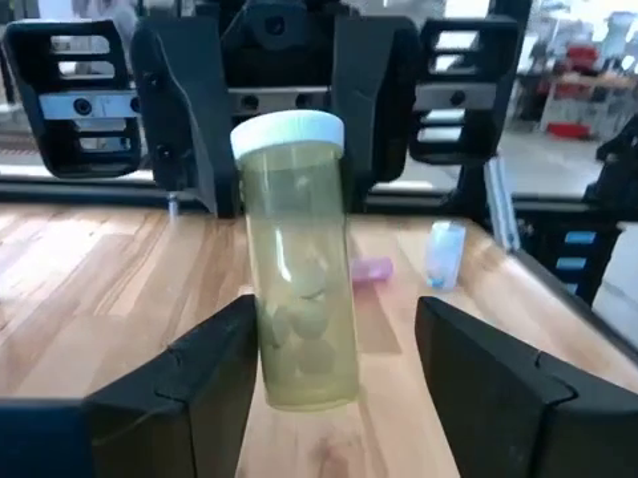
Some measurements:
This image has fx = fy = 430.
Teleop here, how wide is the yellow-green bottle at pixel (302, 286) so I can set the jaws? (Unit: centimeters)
approximately 2.2 centimeters
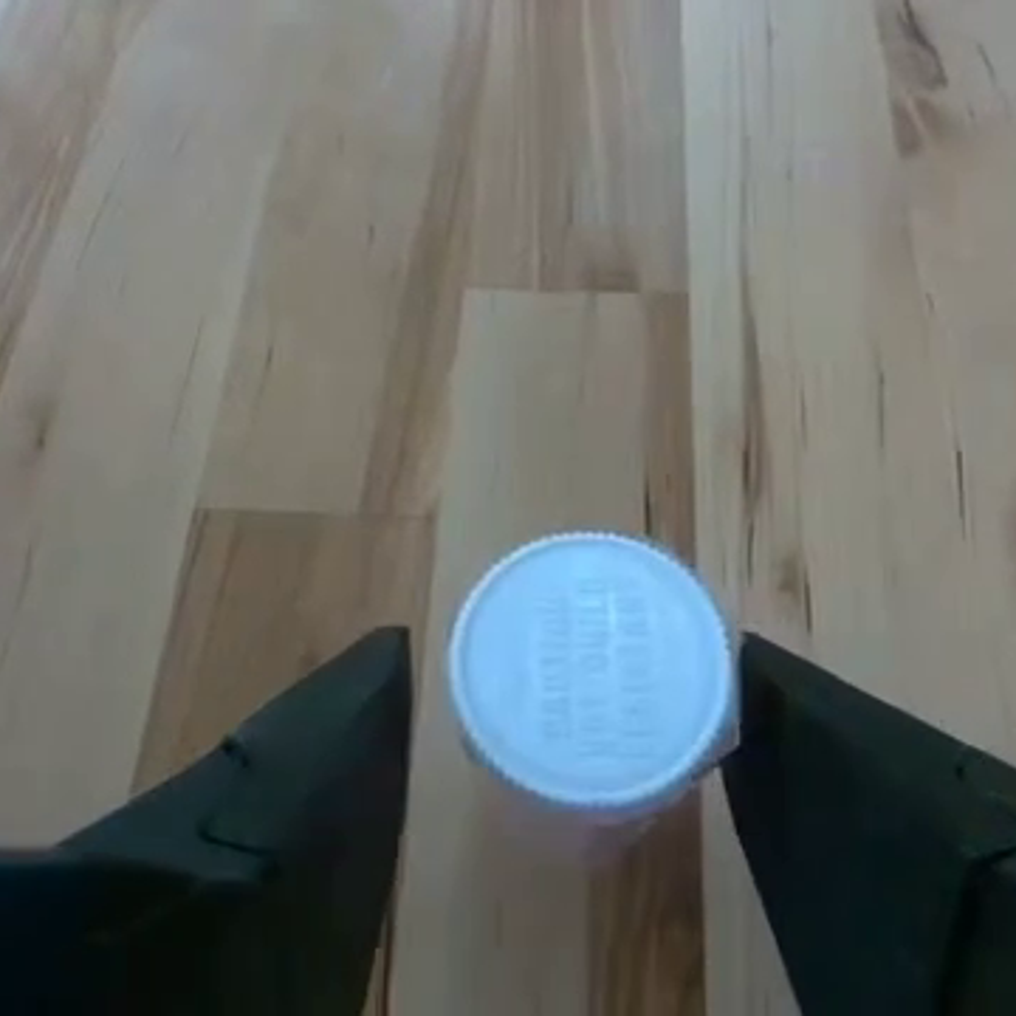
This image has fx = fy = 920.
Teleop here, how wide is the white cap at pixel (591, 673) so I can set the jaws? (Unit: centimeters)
approximately 2.6 centimeters
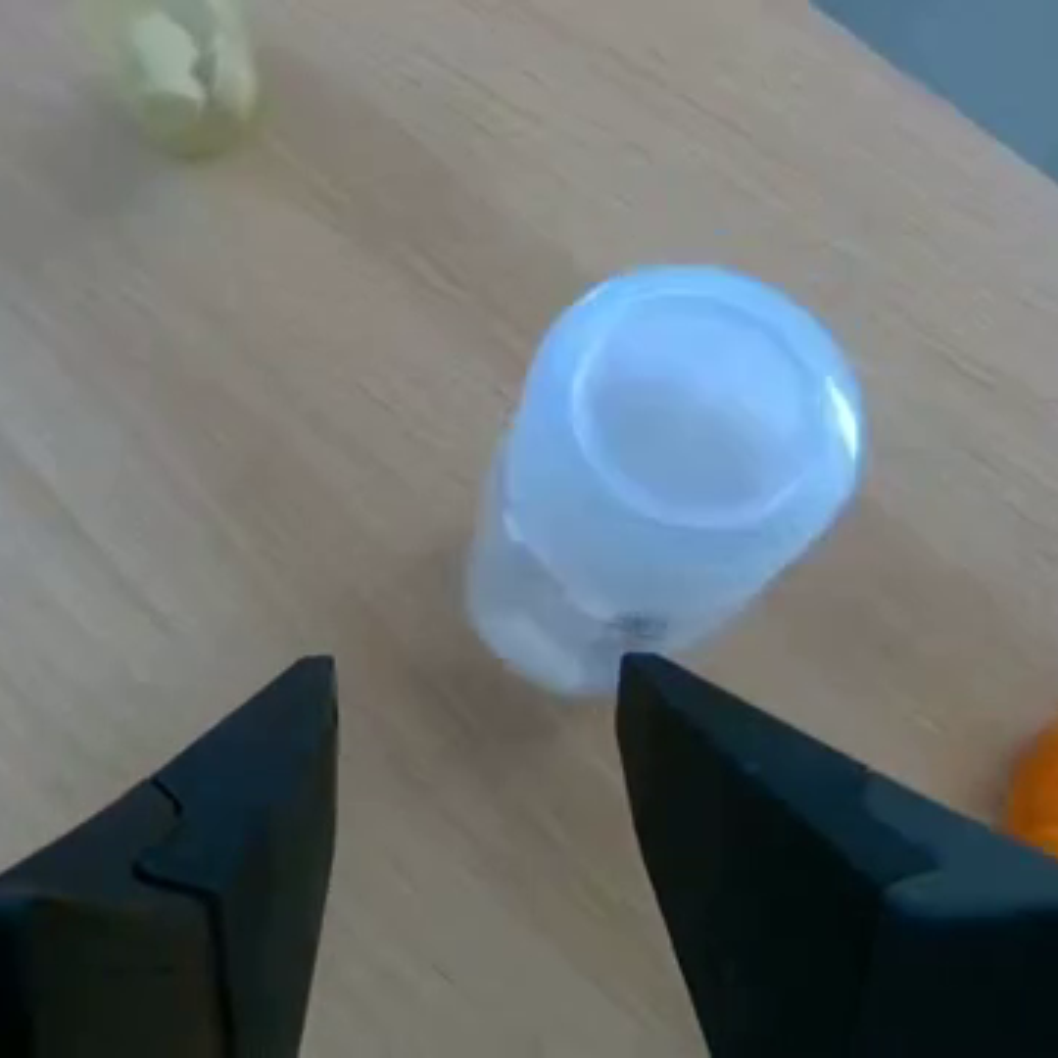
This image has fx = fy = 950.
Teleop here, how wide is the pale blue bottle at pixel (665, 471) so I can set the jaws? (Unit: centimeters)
approximately 3.3 centimeters
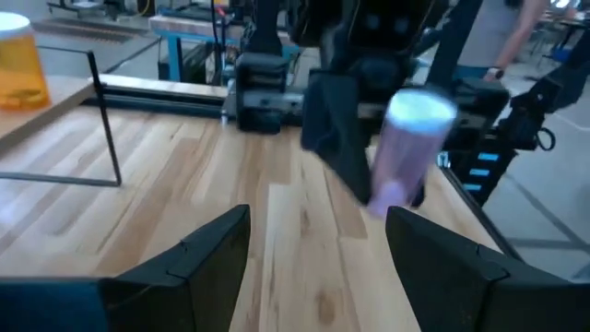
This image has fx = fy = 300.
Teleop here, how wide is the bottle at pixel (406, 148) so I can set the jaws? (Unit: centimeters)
approximately 2.3 centimeters
